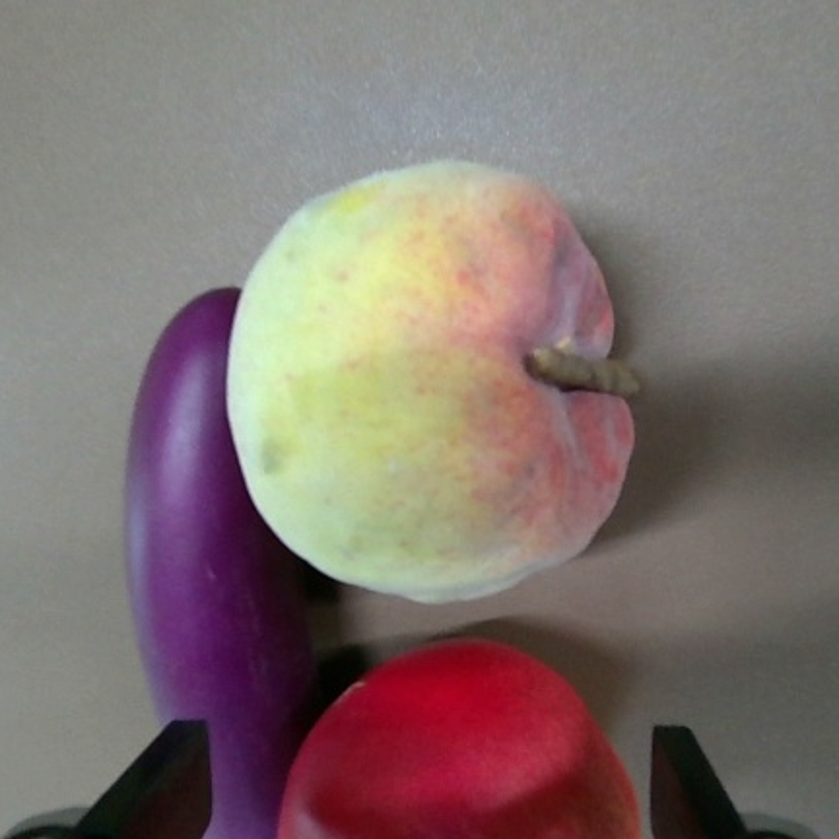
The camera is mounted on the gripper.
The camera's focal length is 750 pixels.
[request] From the wrist camera view, how far is the pomegranate from the fingertips, in mm?
[reply] ~30 mm.
[request] Would the gripper have to move left or right to meet the eggplant?
[reply] Left.
